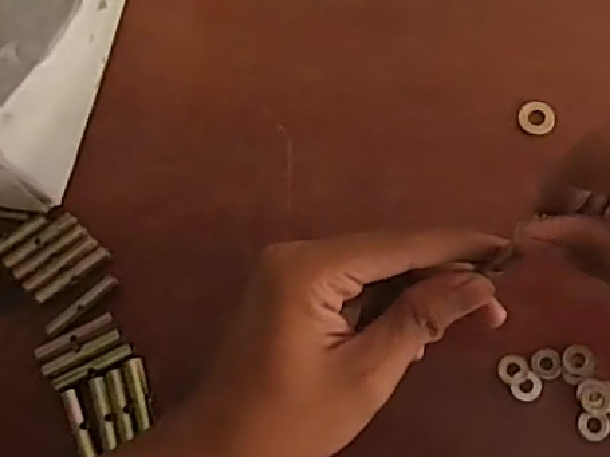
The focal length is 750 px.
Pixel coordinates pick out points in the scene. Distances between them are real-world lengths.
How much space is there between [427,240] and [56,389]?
176 millimetres

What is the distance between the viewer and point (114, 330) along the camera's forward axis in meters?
0.34

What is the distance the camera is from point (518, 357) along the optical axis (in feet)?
1.04

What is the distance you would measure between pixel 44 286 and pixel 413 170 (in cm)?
17.5

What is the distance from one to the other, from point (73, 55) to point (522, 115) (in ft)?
0.66

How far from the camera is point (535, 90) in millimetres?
353

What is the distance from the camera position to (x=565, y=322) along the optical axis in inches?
12.43

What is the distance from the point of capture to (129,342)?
340 mm

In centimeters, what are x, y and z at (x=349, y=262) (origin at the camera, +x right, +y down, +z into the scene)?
(1.7, 1.2, 27.0)

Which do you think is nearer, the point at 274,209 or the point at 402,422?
the point at 402,422

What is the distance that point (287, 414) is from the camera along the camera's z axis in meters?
0.27

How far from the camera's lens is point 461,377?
1.039 ft

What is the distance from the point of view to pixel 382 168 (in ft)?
1.16

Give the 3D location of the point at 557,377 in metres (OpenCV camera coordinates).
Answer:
(0.110, 0.065, 0.312)

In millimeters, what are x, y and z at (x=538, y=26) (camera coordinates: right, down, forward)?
(116, -100, 364)

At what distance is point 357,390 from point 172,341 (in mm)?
104

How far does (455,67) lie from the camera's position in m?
0.36

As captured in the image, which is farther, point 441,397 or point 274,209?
point 274,209

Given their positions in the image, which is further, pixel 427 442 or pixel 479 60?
pixel 479 60

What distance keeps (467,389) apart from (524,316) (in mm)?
41

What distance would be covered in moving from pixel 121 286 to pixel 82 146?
0.236ft
